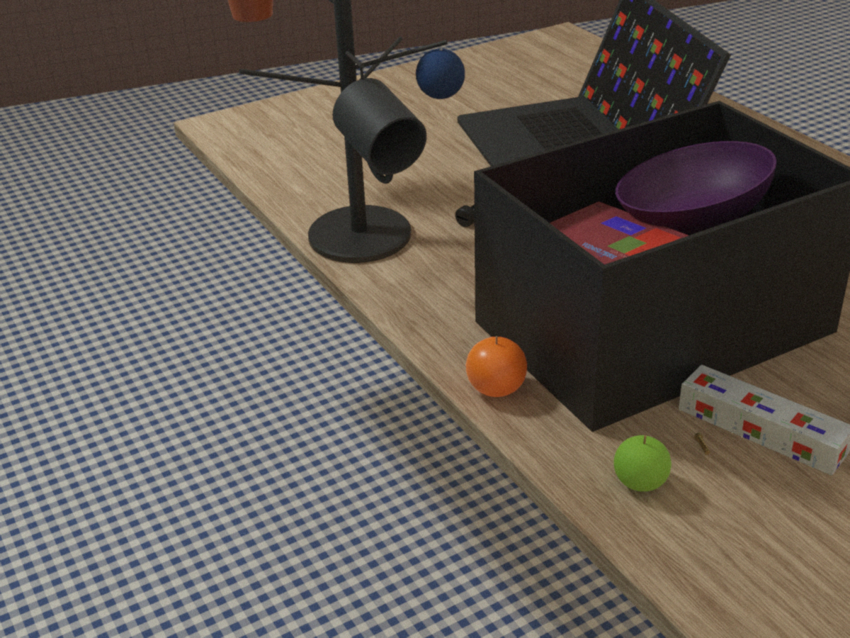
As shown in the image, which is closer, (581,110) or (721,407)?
(721,407)

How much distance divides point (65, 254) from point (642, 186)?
2201mm

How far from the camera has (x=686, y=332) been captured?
1.287m

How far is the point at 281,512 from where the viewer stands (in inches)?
91.70

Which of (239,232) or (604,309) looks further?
(239,232)

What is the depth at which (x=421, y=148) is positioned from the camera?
1399mm

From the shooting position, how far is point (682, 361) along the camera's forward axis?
4.295 feet

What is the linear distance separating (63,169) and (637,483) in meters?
2.918

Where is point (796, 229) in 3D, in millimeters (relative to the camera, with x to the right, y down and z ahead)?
(425, -103, 1292)

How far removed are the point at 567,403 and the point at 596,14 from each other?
11.793ft

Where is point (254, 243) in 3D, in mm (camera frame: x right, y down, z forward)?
(-488, -216, 3234)

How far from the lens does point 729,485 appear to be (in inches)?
47.75

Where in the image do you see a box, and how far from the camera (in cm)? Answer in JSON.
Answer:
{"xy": [766, 419], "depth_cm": 124.1}

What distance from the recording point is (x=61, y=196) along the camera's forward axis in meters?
3.512

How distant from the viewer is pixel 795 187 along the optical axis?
4.646 ft

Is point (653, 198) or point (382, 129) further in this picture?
point (653, 198)

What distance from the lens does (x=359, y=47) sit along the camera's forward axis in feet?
14.379

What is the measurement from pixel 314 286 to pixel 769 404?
1.912 meters
